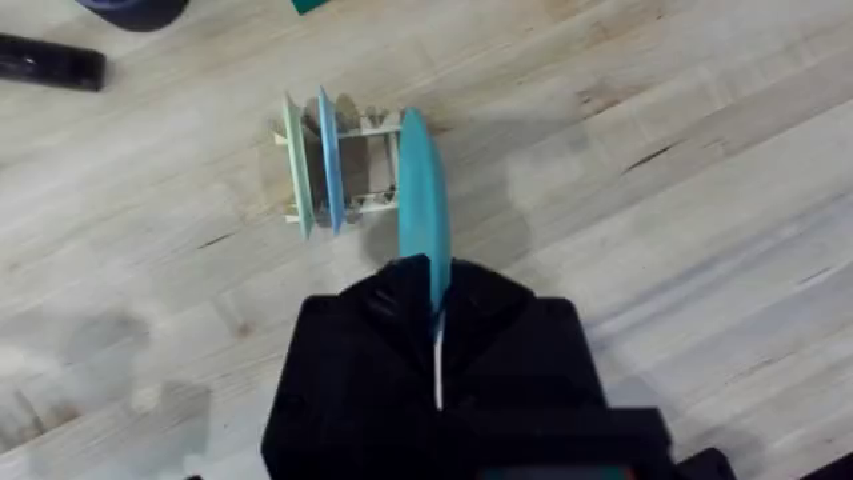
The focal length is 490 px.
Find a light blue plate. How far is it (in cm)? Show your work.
Location: (327, 107)
Endpoints: (324, 90), (338, 231)
Size in pixels = √((338 − 324)² + (231 − 90)²) = 142 px
Real size ≈ 10.0 cm
Depth = focal length × real size ÷ size in pixels = 490 × 10.0 ÷ 142 = 34.5 cm
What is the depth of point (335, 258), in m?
0.444
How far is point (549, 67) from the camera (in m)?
0.450
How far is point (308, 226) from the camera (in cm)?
35.1
